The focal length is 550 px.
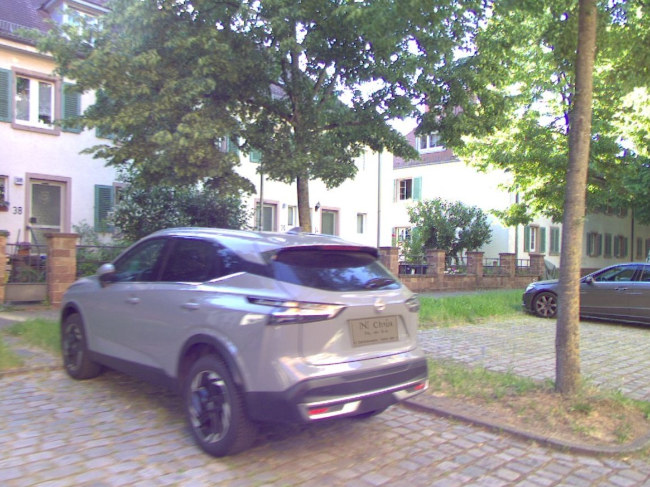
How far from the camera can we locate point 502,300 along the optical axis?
15981mm

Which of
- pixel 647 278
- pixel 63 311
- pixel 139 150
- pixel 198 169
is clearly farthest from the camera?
pixel 647 278

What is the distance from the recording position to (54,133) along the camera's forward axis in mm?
14715

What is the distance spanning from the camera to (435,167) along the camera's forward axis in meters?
32.3

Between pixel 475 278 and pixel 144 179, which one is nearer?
pixel 144 179

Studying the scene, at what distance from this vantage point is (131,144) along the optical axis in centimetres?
934

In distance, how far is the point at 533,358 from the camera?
8295 mm

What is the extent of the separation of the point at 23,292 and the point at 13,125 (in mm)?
5578

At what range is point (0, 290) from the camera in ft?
33.2

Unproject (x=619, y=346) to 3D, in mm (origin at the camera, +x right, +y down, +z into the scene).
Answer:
(4793, 1651, 9831)

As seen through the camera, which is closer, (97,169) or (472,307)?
(472,307)

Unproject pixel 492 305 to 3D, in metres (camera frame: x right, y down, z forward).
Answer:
(4.05, 1.48, 14.21)

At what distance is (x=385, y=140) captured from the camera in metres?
13.4

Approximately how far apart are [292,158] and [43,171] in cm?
905

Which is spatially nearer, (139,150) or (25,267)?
(139,150)

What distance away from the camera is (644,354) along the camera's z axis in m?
9.08

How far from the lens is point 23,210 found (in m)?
14.1

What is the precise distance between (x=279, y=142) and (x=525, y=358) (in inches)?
200

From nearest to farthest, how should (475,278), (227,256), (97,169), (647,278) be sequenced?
1. (227,256)
2. (647,278)
3. (97,169)
4. (475,278)

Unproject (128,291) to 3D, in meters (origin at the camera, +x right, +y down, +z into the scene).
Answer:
(-1.80, 0.42, 4.86)

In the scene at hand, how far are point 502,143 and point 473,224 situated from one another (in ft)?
25.4

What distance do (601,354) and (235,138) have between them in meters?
6.74

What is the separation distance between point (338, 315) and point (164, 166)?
6323mm
